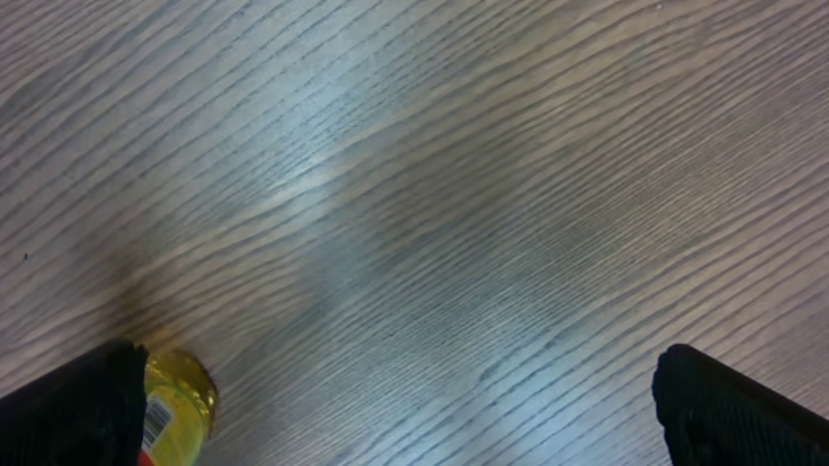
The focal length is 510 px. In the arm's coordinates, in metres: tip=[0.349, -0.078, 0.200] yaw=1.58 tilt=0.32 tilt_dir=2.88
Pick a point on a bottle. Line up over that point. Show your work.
Bottle: pixel (182, 394)
Going straight down, the gripper lands at: (384, 196)
Offset right in the picture ≈ -0.111 m
Offset up in the picture ≈ -0.105 m
Picture right, in the arm's axes = (cos(yaw), sin(yaw)) = (cos(1.58), sin(1.58)) = (-0.009, 1.000)
Picture up, in the arm's axes = (-sin(yaw), cos(yaw)) = (-1.000, -0.009)
Move = offset right * picture right + offset up * picture up = -0.111 * (-0.009, 1.000) + (-0.105) * (-1.000, -0.009) = (0.106, -0.110) m
Target = tip + move = (0.349, -0.078) + (0.106, -0.110) = (0.455, -0.188) m
Distance to move = sqrt(0.106^2 + (-0.110)^2) = 0.153 m
Already lined up (within 0.02 m)? 0.153 >= 0.02, so no
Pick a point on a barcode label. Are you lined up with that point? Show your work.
Barcode label: pixel (157, 411)
Going straight down, the gripper lands at: (384, 196)
Offset right in the picture ≈ -0.117 m
Offset up in the picture ≈ -0.103 m
Picture right, in the arm's axes = (cos(yaw), sin(yaw)) = (cos(1.58), sin(1.58)) = (-0.009, 1.000)
Picture up, in the arm's axes = (-sin(yaw), cos(yaw)) = (-1.000, -0.009)
Move = offset right * picture right + offset up * picture up = -0.117 * (-0.009, 1.000) + (-0.103) * (-1.000, -0.009) = (0.104, -0.116) m
Target = tip + move = (0.349, -0.078) + (0.104, -0.116) = (0.453, -0.194) m
Distance to move = sqrt(0.104^2 + (-0.116)^2) = 0.156 m
Lined up (within 0.02 m)? 0.156 >= 0.02, so no
